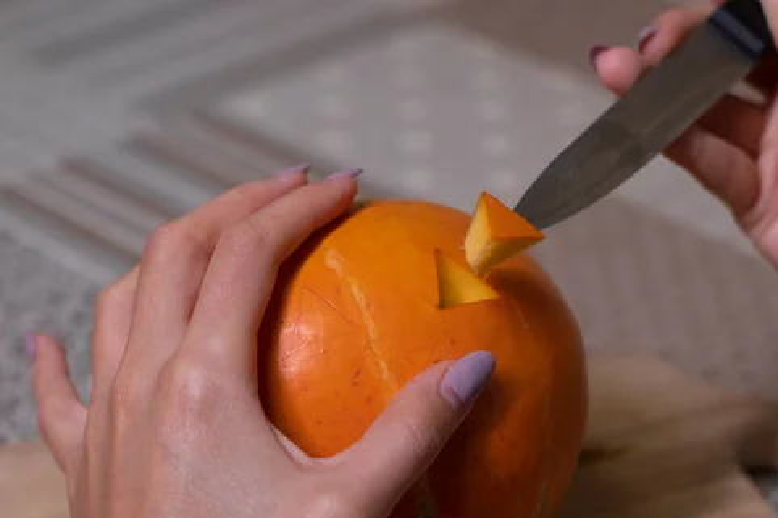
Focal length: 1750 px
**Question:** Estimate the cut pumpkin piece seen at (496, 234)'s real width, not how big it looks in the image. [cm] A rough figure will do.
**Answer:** 2 cm.

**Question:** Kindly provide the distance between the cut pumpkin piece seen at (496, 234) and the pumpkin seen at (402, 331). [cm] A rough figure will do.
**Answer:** 5 cm.

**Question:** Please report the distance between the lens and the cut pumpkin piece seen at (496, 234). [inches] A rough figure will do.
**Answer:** 23 in.

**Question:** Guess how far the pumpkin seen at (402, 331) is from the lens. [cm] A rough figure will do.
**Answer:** 60 cm.

